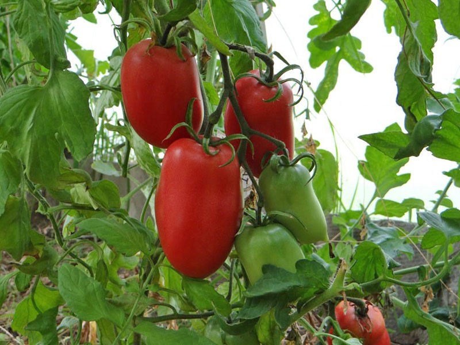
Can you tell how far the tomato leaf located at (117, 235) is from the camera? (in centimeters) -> 56.9 cm
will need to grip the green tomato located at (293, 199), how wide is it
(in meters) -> 0.033 m
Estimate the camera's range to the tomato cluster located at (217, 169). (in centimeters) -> 54.7 cm
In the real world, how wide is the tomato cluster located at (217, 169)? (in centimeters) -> 10.6 cm
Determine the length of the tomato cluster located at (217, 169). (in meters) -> 0.181 m
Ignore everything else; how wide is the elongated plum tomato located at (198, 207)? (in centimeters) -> 5.7 cm
